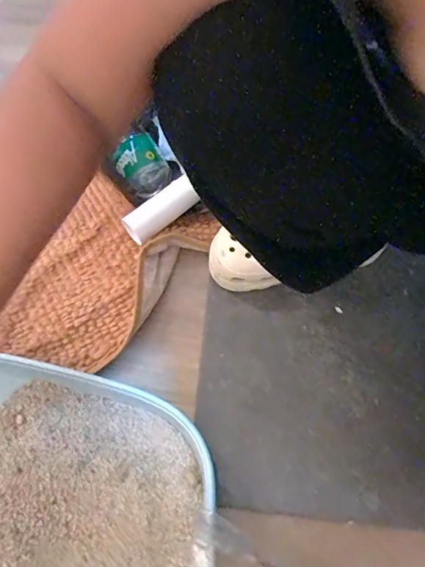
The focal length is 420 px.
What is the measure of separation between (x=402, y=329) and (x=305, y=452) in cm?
19.7

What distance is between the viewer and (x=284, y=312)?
1.859 feet

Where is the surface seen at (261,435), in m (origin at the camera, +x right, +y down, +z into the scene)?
(0.056, 0.173, 0.504)

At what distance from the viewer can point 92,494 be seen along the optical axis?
17.95 inches

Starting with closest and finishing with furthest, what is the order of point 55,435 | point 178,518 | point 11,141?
point 11,141, point 178,518, point 55,435

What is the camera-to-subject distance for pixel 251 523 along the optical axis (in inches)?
18.23

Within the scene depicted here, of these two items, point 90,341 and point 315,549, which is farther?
point 90,341

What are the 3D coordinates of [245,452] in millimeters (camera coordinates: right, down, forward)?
(37, 188, 495)

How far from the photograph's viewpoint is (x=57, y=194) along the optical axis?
277 mm

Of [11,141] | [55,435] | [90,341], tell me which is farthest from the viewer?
[90,341]

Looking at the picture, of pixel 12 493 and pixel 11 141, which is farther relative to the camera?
pixel 12 493

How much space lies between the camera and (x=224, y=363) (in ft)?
1.76

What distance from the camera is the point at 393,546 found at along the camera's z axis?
461 millimetres

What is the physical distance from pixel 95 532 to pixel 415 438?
0.36 metres

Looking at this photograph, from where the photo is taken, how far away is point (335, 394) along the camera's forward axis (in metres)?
0.52

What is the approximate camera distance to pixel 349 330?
1.832 ft

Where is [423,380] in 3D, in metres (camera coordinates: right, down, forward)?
(0.256, 0.117, 0.534)

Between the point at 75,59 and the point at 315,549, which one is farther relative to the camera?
the point at 315,549

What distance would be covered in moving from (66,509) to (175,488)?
0.12 meters

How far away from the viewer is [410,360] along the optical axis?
54.0 cm

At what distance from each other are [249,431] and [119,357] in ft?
0.60

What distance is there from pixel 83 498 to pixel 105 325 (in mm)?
198

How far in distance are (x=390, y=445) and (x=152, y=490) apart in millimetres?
270
